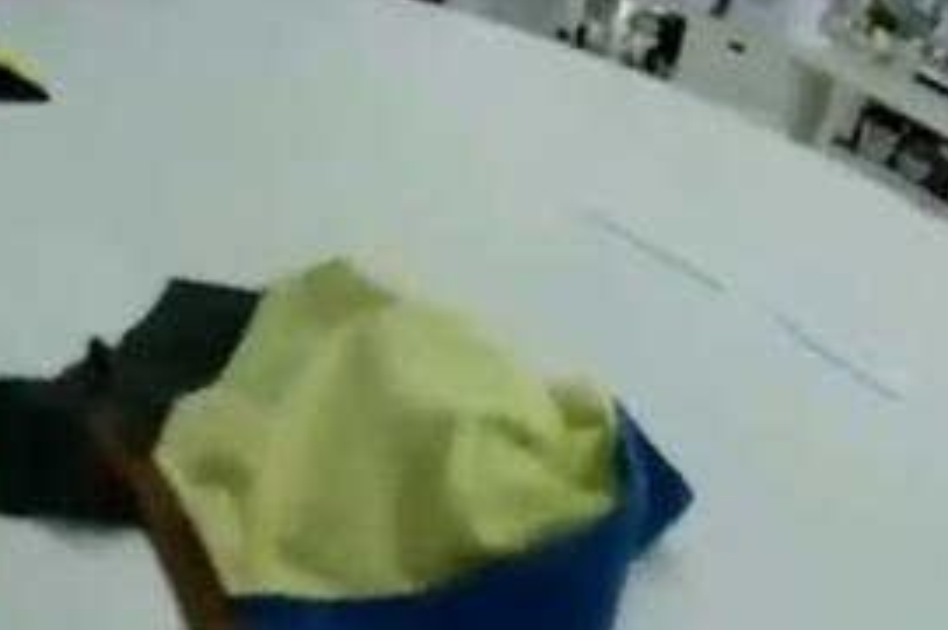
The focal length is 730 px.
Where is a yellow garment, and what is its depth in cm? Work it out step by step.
Pixel: (372, 449)
Endpoints: (184, 507), (523, 365)
Size in the image = √((523 − 184)² + (507 − 365)²) = 368 px
Physical size ≈ 16.1 cm
Distance = focal length × physical size / size in the image = 730 × 16.1 / 368 = 31.9 cm
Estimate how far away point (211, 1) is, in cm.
121.6
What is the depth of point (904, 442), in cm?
41.8
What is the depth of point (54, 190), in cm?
55.4
